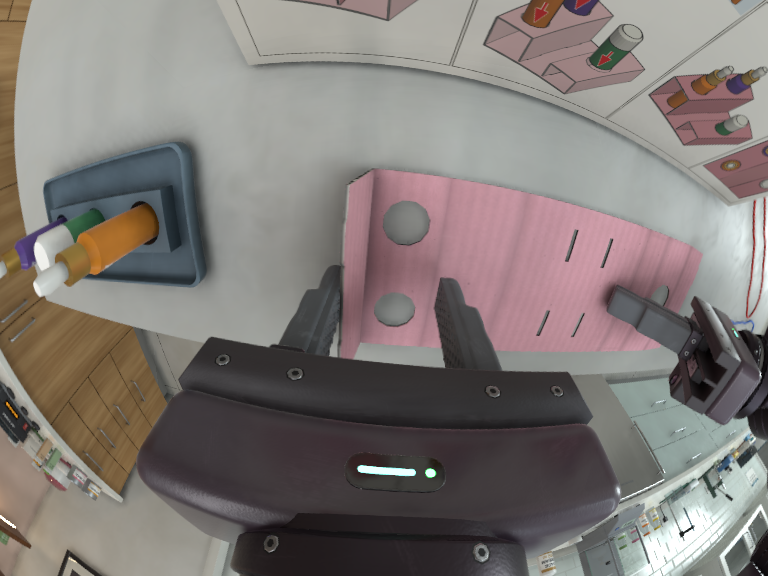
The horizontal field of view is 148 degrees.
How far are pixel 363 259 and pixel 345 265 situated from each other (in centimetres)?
3.9

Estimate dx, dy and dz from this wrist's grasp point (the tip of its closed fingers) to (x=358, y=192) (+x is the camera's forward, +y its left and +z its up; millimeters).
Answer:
(-34, 16, 43)

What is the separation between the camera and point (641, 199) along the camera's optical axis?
0.509ft

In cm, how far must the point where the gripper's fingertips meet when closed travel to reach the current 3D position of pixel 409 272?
2.6

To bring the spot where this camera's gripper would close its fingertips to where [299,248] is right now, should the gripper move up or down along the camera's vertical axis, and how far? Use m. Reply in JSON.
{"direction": "up", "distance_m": 0.024}

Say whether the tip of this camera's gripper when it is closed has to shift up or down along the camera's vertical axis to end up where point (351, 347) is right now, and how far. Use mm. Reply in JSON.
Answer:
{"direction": "down", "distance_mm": 37}

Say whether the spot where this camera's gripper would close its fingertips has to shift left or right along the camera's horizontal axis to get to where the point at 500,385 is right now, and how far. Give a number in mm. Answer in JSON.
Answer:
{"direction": "right", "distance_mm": 27}

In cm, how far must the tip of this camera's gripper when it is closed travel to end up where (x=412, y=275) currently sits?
2.7

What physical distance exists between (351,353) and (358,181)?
106mm

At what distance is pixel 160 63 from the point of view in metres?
0.114

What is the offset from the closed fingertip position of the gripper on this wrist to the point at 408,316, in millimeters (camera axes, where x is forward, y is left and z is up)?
(39, -13, -20)

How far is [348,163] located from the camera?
155 millimetres

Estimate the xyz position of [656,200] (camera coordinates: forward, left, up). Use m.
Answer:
(0.154, -0.212, 0.068)

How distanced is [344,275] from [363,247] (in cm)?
3.5

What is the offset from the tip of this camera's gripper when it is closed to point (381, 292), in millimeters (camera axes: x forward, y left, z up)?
(27, 6, -3)

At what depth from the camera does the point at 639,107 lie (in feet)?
0.329

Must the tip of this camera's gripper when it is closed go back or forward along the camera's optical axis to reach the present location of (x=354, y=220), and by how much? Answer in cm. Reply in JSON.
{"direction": "back", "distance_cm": 3.1}

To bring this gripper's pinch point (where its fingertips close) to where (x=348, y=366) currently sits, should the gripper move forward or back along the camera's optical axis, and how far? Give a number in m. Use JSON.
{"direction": "back", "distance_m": 0.090}

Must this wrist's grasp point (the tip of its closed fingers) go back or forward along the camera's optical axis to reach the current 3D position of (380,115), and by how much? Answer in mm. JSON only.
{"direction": "back", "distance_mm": 22}

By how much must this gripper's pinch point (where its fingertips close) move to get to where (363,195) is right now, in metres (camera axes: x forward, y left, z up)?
(-0.024, 0.014, 0.045)
